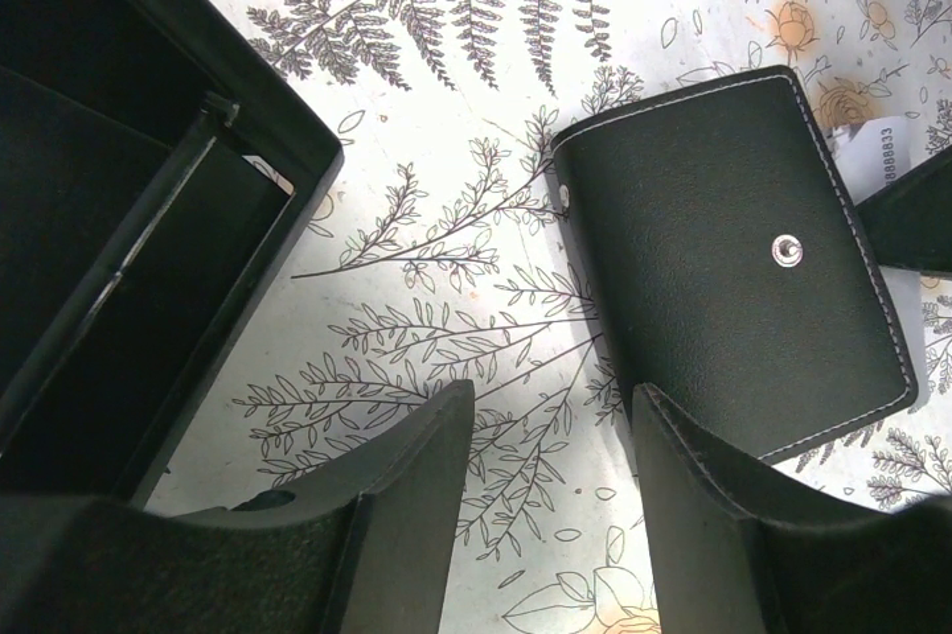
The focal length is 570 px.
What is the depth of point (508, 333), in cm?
15.8
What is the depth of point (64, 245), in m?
0.12
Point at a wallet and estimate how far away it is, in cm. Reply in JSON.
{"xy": [747, 316], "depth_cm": 15.3}
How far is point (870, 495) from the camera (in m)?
0.19
